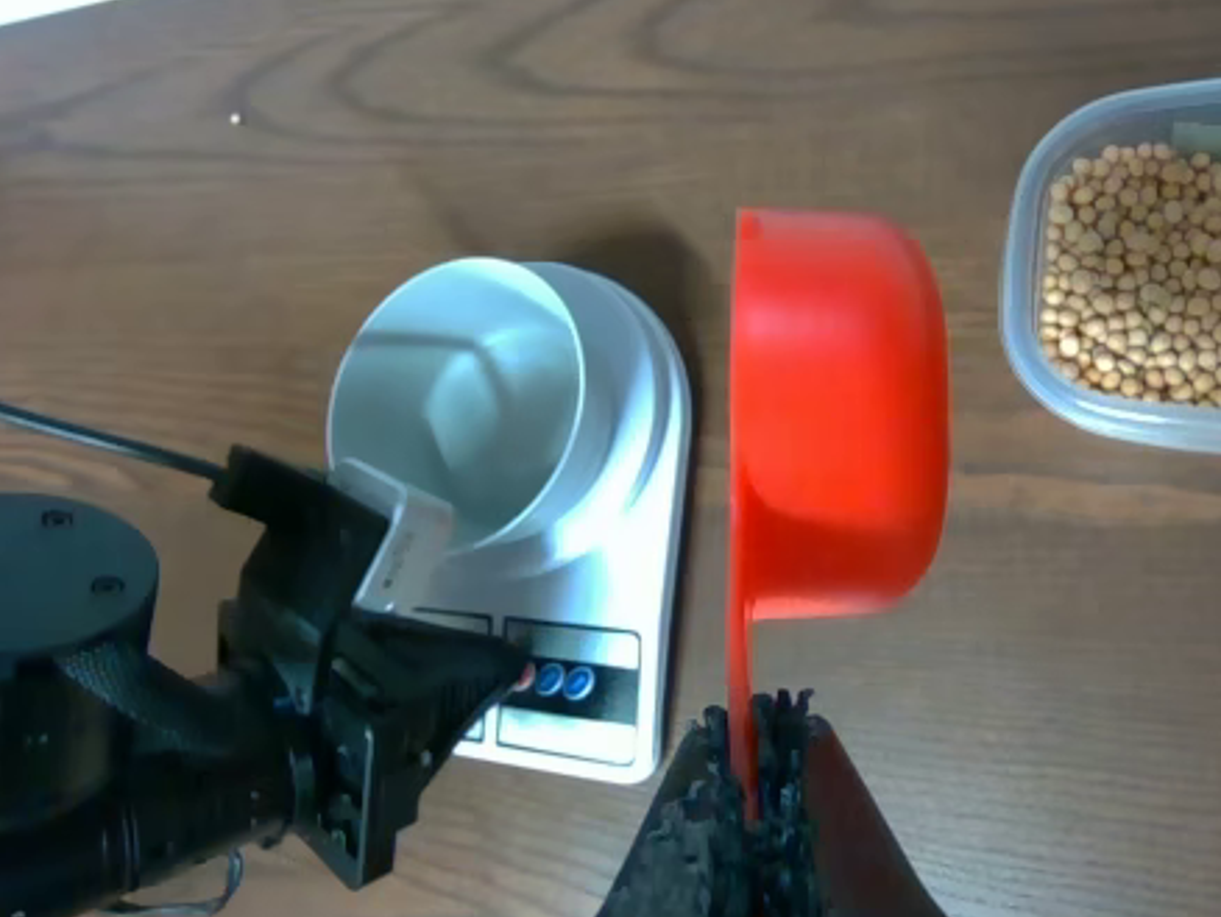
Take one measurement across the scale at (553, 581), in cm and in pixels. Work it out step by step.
Real size ≈ 21.0 cm
Edges: (479, 755), (525, 267)
Apparent size = √((525 − 479)² + (755 − 267)²) = 490 px
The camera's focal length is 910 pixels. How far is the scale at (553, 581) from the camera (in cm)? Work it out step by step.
Distance = focal length × real size ÷ apparent size = 910 × 21.0 ÷ 490 = 39.0 cm
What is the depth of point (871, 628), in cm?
36.0
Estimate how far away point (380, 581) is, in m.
0.285
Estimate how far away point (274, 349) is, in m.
0.506
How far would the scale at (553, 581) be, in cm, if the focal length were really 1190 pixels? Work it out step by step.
Distance = focal length × real size ÷ apparent size = 1190 × 21.0 ÷ 490 = 51.0 cm
